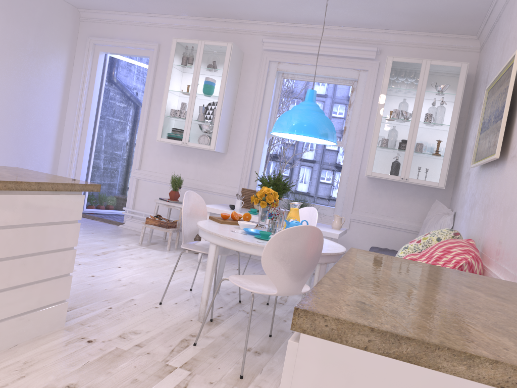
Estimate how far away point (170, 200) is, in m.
5.524
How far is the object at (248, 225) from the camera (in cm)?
344.0
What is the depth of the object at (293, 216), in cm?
355.4
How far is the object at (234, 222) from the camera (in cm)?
368.9
